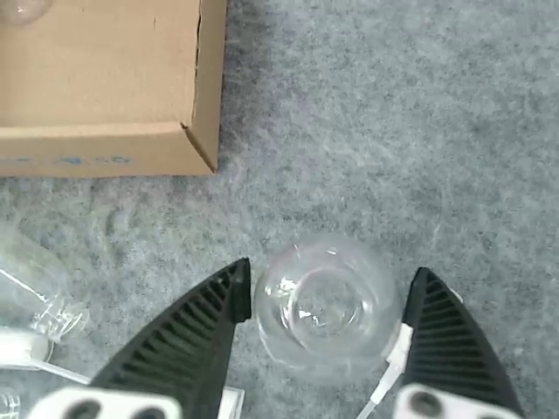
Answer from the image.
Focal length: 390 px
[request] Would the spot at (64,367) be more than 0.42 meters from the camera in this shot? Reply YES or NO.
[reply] NO
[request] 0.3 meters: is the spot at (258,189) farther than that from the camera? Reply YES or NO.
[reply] NO
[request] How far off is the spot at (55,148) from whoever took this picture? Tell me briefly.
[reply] Roughly 0.170 meters from the viewpoint.
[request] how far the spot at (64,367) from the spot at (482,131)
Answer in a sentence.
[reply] The distance is about 0.242 meters.
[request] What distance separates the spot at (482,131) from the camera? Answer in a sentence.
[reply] It's about 0.210 meters away.
